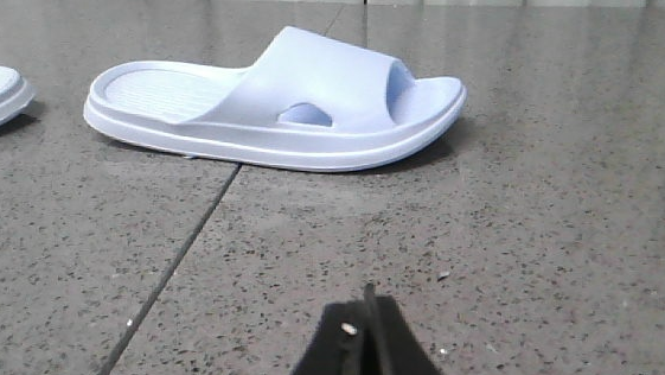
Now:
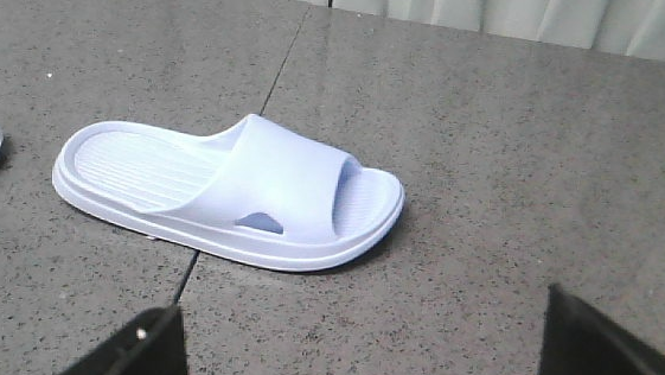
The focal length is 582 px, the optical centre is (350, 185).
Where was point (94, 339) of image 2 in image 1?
[123, 235]
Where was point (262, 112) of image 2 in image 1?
hidden
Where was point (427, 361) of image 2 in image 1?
[522, 232]
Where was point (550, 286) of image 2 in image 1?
[659, 166]
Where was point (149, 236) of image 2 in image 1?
[187, 155]
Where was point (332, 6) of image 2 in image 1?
[367, 3]
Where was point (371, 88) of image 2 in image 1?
[416, 47]
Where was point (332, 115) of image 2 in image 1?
hidden
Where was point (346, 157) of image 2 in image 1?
[394, 61]
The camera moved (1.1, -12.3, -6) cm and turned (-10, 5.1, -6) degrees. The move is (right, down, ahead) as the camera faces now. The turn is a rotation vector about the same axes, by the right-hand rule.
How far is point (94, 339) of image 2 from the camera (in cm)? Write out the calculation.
Match in image 1: (123, 235)
Lens distortion: small
Corrected for the turn = (123, 235) rotated by (10, -5.1, 6) degrees = (61, 105)
Disparity in y = 105 - 339 = -234 px
Pixels from centre = 105 - 185 = -80 px
Depth = (focal length × move down - pixels from centre × move ahead) / disparity = (582 × (-12.3) - (-80) × (-6)) / (-234) = (-7158.6 - 480) / (-234) = -7638.6 / (-234) = 32.6 cm
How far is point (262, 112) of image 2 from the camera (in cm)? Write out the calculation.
Match in image 1: hidden, so can't triangulate
Depth ≈ 52.8 cm
